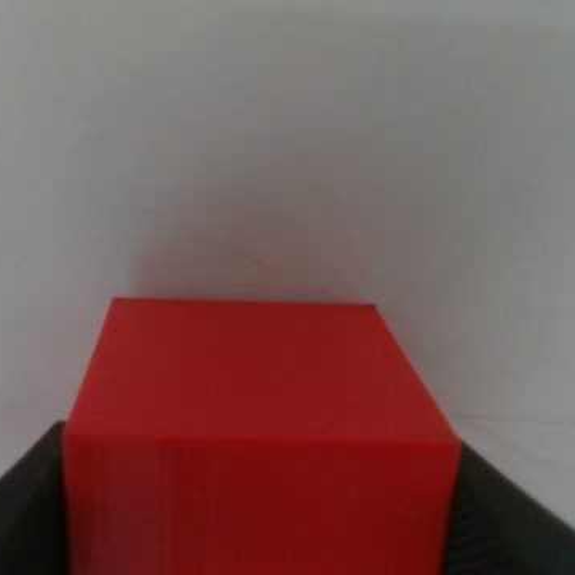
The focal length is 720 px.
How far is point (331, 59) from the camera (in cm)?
12.9
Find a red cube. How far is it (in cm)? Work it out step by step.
Pixel: (264, 446)
Edges: (64, 436), (456, 436)
Size in pixels = 456 - 64 = 392 px
Physical size ≈ 4.9 cm
Distance from the camera = focal length · physical size / size in pixels = 720 · 4.9 / 392 = 9.0 cm
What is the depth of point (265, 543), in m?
0.090
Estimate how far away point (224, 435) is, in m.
0.088
